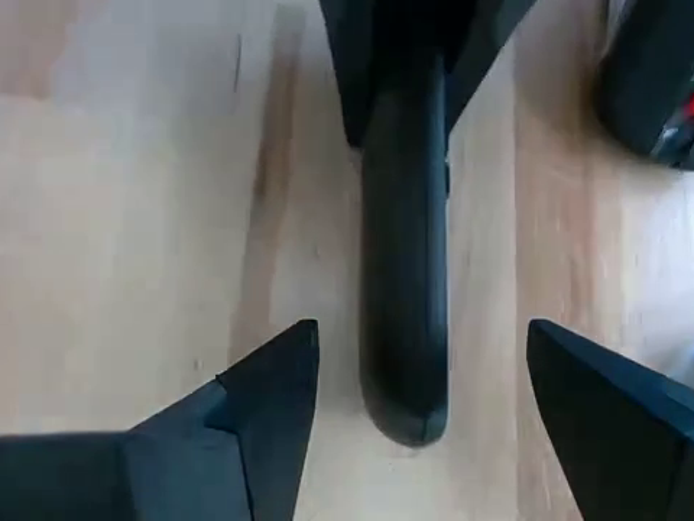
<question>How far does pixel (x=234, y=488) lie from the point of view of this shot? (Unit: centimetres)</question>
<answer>~6.2 cm.</answer>
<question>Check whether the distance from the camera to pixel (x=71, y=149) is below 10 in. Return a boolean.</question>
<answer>True</answer>
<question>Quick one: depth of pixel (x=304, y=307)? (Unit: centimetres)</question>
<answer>~14.1 cm.</answer>
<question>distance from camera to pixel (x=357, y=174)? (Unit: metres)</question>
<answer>~0.151 m.</answer>
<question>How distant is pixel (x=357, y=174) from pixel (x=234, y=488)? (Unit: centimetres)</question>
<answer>~10.7 cm.</answer>
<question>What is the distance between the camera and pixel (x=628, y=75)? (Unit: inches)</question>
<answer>~5.9 in.</answer>
